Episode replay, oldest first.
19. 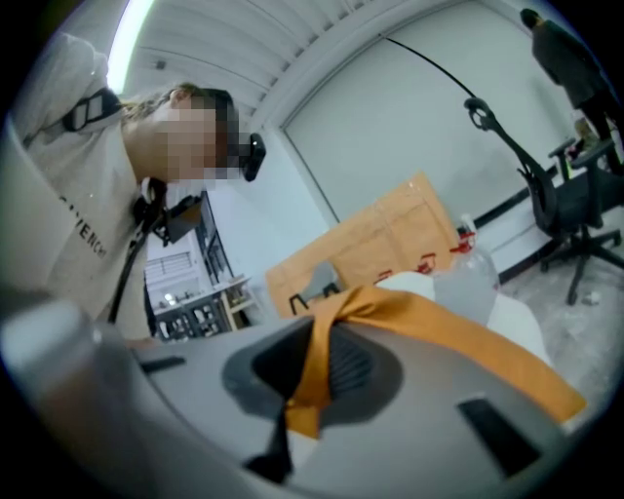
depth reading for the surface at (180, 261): 4.74 m
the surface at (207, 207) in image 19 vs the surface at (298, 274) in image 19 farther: The surface at (207, 207) in image 19
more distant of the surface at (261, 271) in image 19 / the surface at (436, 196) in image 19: The surface at (261, 271) in image 19
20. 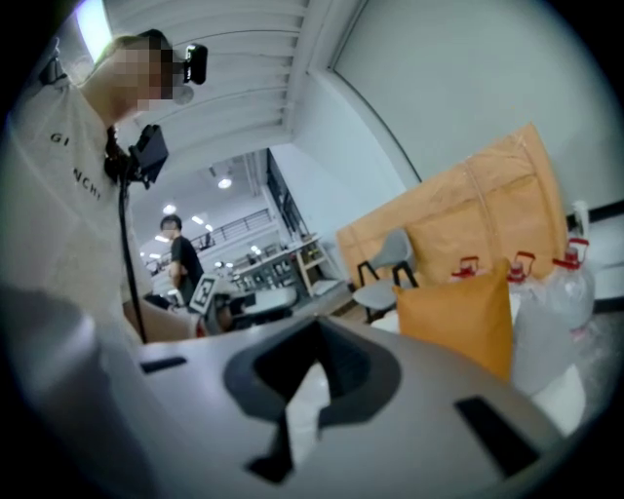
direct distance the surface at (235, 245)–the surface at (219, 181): 2.84 m
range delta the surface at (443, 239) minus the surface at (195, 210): -4.70 m
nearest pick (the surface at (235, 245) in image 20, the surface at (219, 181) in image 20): The surface at (219, 181) in image 20
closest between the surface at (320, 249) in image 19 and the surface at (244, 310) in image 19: The surface at (320, 249) in image 19
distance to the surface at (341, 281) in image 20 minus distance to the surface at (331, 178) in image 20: 0.48 m
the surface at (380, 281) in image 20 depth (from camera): 1.13 m
